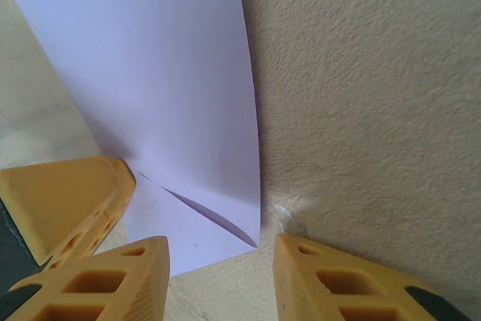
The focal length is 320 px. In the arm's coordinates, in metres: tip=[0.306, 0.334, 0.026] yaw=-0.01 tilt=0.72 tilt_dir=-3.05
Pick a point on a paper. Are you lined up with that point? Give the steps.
Paper: pixel (137, 23)
Going straight down, the gripper lands at: (250, 223)
Gap right in the picture ≈ -0.044 m
Gap up in the picture ≈ 0.057 m
Picture right, in the arm's axes = (cos(yaw), sin(yaw)) = (cos(-0.01), sin(-0.01)) = (1.000, -0.010)
Picture up, in the arm's axes = (-sin(yaw), cos(yaw)) = (0.010, 1.000)
Move = gap right × picture right + gap up × picture up = -0.044 × (1.000, -0.010) + 0.057 × (0.010, 1.000) = (-0.043, 0.057) m
New position = tip + move = (0.306, 0.334) + (-0.043, 0.057) = (0.263, 0.391) m
Distance to move = √((-0.043)² + 0.057²) = 0.071 m
Lined up (within 0.02 m)? 0.071 ≥ 0.02, so no
